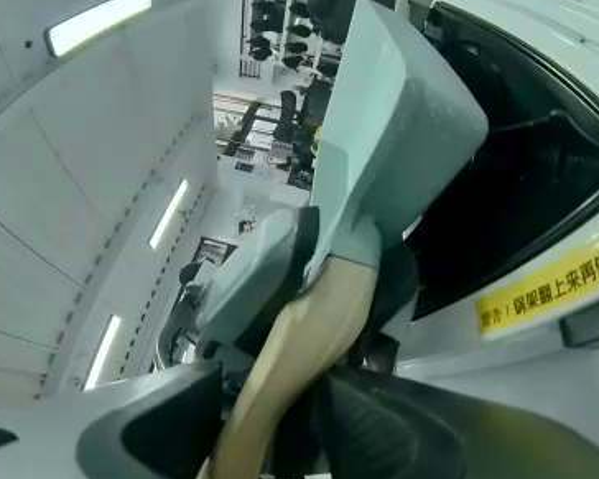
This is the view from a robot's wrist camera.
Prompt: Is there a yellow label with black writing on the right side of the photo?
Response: Yes, there is.

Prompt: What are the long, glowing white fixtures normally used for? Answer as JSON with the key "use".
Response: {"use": "lighting a room"}

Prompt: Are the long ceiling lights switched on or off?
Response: The ceiling lights are switched on.

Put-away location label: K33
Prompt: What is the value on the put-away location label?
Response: The put-away location label says K33.

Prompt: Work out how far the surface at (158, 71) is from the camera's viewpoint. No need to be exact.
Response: Estimated at 8 ft.

